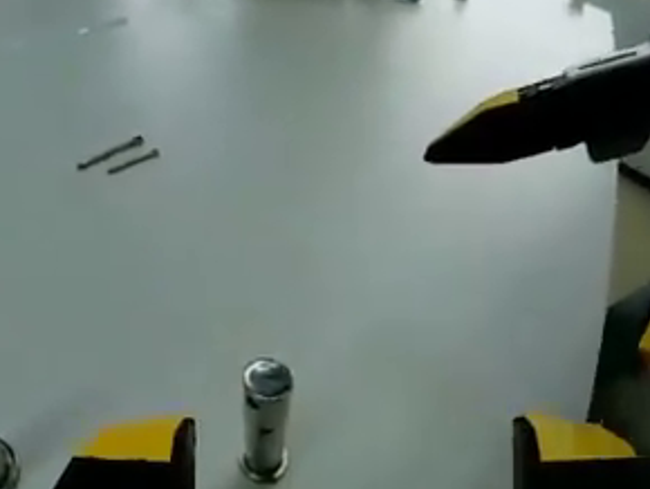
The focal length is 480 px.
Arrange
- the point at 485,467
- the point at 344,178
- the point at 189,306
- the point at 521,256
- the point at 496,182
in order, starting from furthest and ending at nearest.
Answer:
the point at 496,182
the point at 344,178
the point at 521,256
the point at 189,306
the point at 485,467

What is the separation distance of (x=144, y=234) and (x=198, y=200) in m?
0.04

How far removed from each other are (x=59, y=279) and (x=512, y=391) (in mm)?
224

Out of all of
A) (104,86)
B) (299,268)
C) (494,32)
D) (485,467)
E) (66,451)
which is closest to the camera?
(66,451)

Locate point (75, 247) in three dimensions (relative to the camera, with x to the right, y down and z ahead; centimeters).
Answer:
(-13.3, 0.4, 22.7)

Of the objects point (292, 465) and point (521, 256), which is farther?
point (521, 256)

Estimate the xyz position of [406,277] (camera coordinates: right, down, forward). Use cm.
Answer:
(4.3, 1.7, 24.7)

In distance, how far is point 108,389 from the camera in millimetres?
174

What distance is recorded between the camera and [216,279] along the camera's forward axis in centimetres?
22.8

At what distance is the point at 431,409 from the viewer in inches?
7.50

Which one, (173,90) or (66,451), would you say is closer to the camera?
(66,451)

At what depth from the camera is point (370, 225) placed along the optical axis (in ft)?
0.90

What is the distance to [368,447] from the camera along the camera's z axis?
0.17 meters

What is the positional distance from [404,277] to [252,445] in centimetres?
13.4

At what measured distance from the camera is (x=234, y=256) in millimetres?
241

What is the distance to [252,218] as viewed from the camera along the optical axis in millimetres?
265

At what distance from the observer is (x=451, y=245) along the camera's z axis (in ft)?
0.89

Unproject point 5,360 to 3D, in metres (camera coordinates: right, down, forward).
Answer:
(-0.141, 0.053, 0.171)

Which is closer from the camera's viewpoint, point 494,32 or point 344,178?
point 344,178

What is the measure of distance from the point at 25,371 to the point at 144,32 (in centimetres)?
42.6

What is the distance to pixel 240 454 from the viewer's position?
0.17 metres
